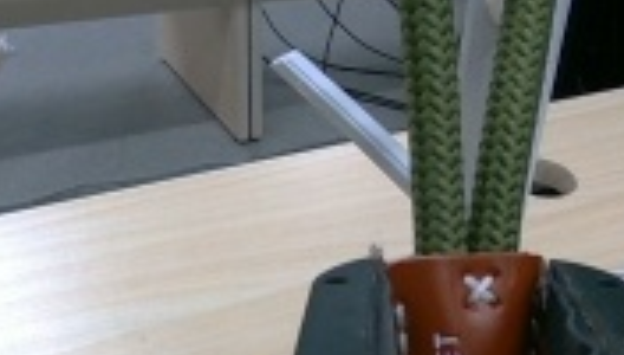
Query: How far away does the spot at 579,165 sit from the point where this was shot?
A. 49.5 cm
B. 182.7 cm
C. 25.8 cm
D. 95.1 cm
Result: A.
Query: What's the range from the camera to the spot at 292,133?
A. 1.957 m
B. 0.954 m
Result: A.
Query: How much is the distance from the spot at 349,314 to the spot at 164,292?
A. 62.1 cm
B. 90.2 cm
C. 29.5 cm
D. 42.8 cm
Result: C.
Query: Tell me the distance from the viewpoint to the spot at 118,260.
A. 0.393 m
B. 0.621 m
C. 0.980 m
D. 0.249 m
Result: A.
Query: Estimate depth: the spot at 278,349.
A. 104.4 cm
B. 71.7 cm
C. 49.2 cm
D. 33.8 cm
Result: D.
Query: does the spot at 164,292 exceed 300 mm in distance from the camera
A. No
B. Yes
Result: B.
